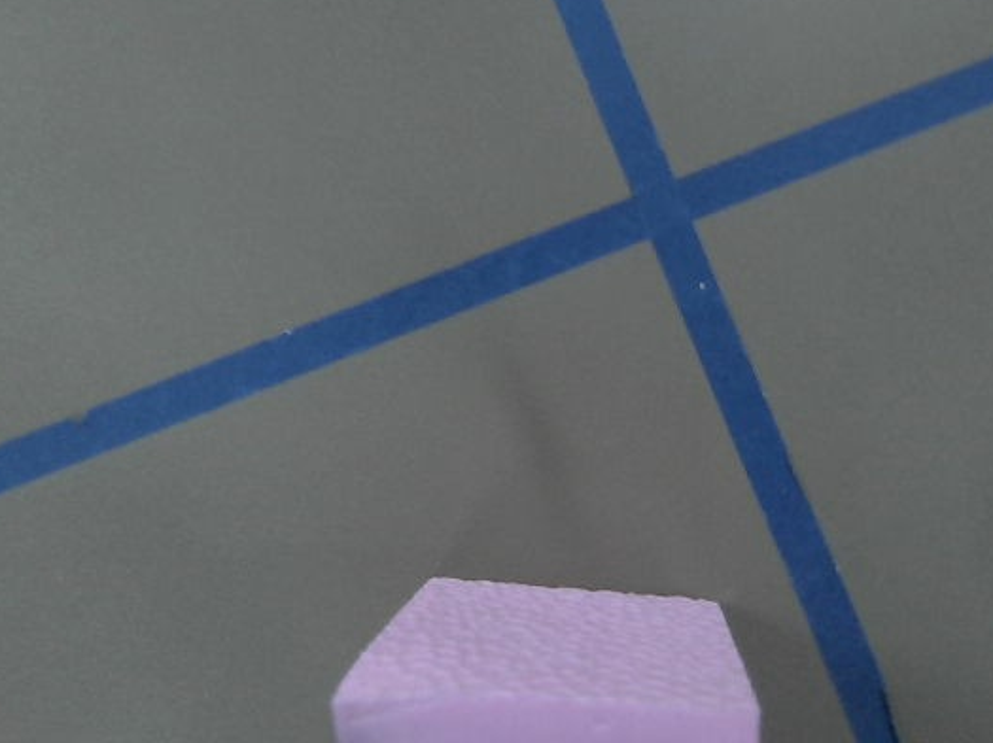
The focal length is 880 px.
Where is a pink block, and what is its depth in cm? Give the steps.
Position in the image: (540, 668)
Opposite edges: (356, 660), (742, 660)
Apparent size = 742 − 356 = 386 px
Physical size ≈ 6.1 cm
Distance from the camera = focal length × physical size ÷ apparent size = 880 × 6.1 ÷ 386 = 13.9 cm
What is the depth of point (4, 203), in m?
0.195
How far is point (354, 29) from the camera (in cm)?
19.8
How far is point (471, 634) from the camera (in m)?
0.148
